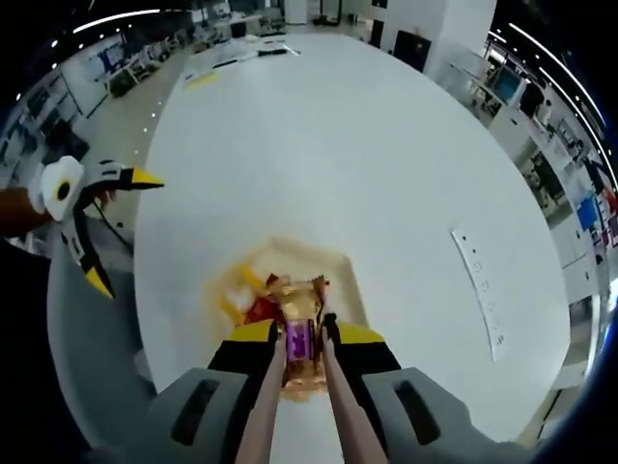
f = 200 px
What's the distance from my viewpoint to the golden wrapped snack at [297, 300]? The distance between the lens and the golden wrapped snack at [297, 300] is 0.137 meters.
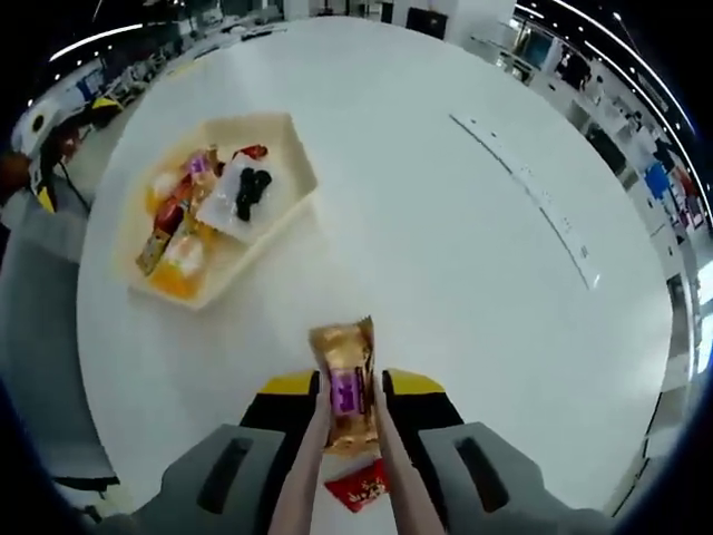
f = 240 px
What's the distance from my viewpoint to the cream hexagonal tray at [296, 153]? The distance between the lens and the cream hexagonal tray at [296, 153] is 0.183 meters.
